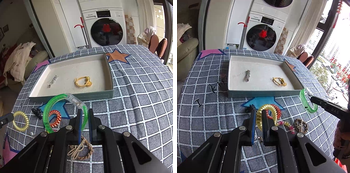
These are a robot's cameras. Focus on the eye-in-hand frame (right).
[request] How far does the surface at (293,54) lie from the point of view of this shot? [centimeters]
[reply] Approximately 109.3 cm.
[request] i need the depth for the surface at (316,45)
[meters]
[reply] Roughly 1.053 m from the viewpoint.
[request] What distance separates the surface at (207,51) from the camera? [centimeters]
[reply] 36.1 cm.
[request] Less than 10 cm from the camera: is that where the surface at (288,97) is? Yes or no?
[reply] no
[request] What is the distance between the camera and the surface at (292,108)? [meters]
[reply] Maybe 0.270 m.
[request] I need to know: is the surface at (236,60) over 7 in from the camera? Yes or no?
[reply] yes
